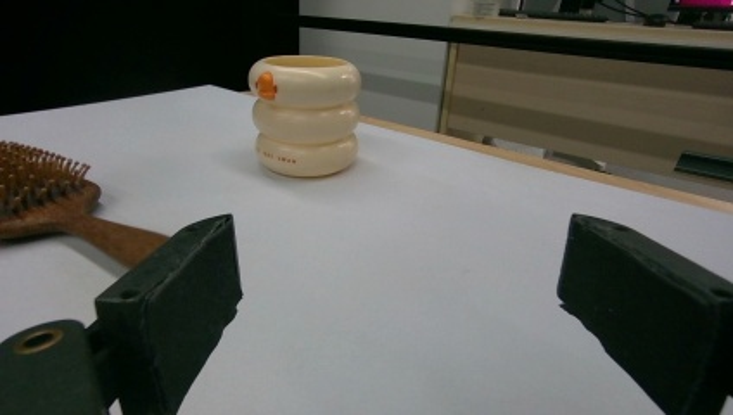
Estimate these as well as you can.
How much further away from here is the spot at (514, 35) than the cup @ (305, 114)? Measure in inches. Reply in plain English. By about 26.9 inches.
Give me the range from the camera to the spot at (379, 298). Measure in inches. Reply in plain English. Close to 8.5 inches.
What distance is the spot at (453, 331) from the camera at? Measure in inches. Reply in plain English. The spot at (453, 331) sits about 7.7 inches away.
